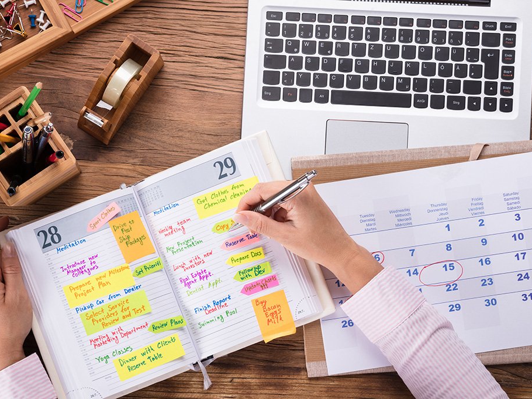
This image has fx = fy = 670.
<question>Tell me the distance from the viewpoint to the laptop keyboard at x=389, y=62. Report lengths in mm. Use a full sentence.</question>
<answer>The laptop keyboard at x=389, y=62 has a depth from the camera of 754 mm.</answer>
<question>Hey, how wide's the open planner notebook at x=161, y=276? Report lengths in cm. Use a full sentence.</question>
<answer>The estimated width of the open planner notebook at x=161, y=276 is 26.0 cm.</answer>
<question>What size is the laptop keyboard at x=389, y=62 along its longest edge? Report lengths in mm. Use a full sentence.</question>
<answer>Judging from the image, the laptop keyboard at x=389, y=62 is about 281 mm long.</answer>
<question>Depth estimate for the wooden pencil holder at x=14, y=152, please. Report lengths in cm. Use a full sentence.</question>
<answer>Relative to the camera, the wooden pencil holder at x=14, y=152 sits at a depth of 65.8 cm.</answer>
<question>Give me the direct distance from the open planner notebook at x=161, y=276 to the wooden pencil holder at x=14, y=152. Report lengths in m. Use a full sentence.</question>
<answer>In the real scene, the open planner notebook at x=161, y=276 and the wooden pencil holder at x=14, y=152 are separated by 0.191 m, point to point.</answer>
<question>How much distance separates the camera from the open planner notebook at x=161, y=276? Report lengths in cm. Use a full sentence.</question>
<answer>The estimated depth of the open planner notebook at x=161, y=276 from the camera is 70.1 cm.</answer>
